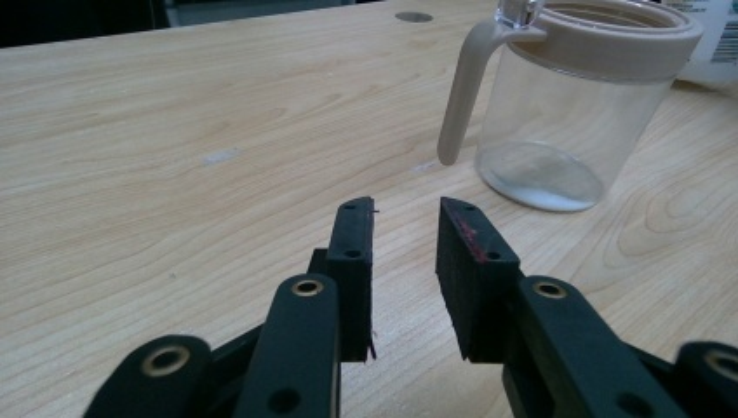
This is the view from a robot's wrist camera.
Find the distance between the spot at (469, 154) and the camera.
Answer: 248 mm
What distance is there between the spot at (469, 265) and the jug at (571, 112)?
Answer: 131 mm
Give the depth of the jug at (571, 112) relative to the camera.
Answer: 173 mm
